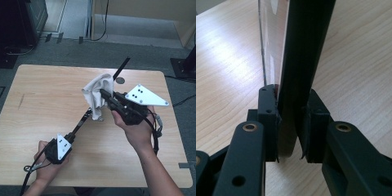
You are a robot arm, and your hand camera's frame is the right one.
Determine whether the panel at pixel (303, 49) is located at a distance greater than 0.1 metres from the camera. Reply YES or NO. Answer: NO
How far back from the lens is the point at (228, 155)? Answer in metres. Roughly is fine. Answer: 0.06 metres
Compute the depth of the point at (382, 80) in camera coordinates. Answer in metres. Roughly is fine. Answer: 0.17 metres
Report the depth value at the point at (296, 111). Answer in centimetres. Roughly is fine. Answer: 9 centimetres
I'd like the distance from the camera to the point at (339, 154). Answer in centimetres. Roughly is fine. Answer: 7 centimetres
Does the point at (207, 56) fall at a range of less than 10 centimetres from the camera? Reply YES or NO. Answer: NO
